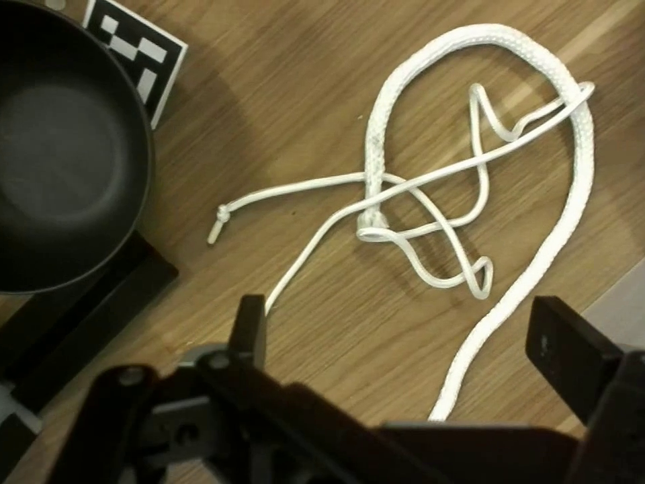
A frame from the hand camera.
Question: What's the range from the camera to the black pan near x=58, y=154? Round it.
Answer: 35 centimeters

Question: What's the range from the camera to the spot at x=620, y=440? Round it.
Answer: 8 centimeters

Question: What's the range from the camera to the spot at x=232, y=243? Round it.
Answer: 39 centimeters

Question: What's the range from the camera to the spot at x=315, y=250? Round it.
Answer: 40 centimeters

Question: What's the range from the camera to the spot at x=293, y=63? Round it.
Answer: 37 centimeters

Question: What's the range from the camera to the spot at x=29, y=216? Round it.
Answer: 35 centimeters

